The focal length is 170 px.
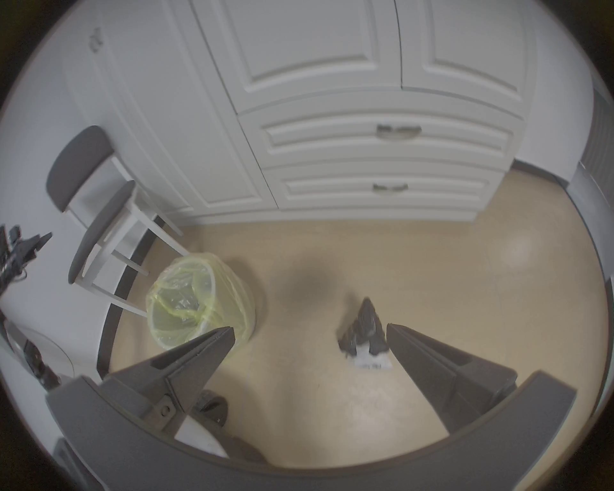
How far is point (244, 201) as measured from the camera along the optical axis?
0.631 meters

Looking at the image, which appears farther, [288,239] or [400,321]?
[288,239]

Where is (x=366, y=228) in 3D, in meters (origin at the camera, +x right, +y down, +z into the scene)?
(0.226, -0.064, 0.598)

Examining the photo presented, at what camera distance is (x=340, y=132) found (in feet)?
1.160

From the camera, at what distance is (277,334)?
17.98 inches

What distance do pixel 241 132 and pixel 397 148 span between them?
16.41 inches

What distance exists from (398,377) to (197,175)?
0.915m

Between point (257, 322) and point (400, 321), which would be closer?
point (400, 321)

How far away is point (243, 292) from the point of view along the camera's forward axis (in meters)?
0.409

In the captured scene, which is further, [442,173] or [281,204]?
[281,204]

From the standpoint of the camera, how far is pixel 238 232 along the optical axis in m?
0.737

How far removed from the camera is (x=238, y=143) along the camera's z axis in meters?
0.414

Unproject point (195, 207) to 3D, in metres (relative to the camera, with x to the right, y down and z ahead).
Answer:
(-0.541, -0.185, 0.702)

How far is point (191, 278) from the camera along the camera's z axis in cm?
36.9

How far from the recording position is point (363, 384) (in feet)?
1.102

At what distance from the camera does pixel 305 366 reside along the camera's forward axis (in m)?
0.391

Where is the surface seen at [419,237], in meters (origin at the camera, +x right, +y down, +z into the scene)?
(0.406, -0.028, 0.529)

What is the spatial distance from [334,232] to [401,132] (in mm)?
395

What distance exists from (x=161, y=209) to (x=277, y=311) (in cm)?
89.1

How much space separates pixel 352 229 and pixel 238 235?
501mm

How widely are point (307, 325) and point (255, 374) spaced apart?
0.218 metres
